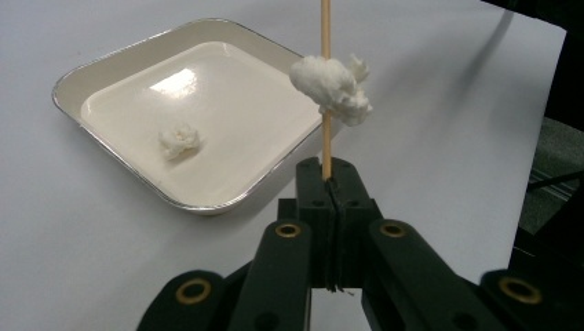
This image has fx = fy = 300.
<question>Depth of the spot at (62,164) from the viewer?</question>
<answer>170mm</answer>
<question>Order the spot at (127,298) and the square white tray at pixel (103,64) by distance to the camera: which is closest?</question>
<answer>the spot at (127,298)</answer>
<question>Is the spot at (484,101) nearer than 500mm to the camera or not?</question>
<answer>yes</answer>
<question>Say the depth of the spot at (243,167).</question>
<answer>183mm</answer>
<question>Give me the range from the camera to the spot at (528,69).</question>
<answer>302mm</answer>
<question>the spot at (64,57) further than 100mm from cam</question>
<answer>yes</answer>
